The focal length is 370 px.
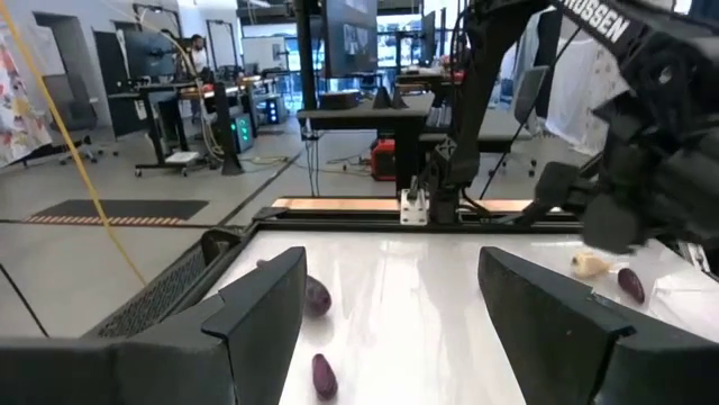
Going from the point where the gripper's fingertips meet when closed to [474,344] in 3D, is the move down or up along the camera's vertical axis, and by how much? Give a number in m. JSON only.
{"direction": "down", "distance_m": 0.141}

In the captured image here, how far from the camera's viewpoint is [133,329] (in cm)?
89.5

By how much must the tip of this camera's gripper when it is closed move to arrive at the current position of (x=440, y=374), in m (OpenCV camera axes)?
(0.073, 0.158, 0.274)

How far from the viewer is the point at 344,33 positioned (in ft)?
4.111

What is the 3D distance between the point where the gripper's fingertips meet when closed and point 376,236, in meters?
0.571

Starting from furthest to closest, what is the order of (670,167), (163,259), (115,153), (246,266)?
(115,153)
(163,259)
(246,266)
(670,167)

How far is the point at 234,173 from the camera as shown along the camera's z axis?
160.16 inches

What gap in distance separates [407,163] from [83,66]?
571.2 cm

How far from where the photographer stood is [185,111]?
480.2 centimetres

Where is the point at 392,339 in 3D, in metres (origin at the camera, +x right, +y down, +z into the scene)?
(0.036, 0.158, 0.435)

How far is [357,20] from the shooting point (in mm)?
1351

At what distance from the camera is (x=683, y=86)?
0.293 metres

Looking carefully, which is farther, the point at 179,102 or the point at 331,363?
the point at 179,102

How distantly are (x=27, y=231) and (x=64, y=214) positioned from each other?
324 millimetres

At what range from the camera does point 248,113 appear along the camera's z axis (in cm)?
514.3

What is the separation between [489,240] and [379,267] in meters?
0.214

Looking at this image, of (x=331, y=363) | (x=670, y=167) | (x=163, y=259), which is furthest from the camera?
(x=163, y=259)

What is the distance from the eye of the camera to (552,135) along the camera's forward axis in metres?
4.836

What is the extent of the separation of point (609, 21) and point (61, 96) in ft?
21.110

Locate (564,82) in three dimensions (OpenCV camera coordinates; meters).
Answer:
(2.481, -1.518, 4.439)

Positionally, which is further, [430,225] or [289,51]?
[289,51]

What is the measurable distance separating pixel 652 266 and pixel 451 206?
12.52 inches

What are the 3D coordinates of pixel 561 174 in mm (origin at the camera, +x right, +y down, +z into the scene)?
(257, -41, 469)

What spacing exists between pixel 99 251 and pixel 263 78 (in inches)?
134.00

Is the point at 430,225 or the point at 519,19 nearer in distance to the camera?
the point at 519,19

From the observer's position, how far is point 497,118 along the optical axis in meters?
1.471

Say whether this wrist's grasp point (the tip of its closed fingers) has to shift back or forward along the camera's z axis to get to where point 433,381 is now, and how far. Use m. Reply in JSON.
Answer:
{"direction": "forward", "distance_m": 0.265}
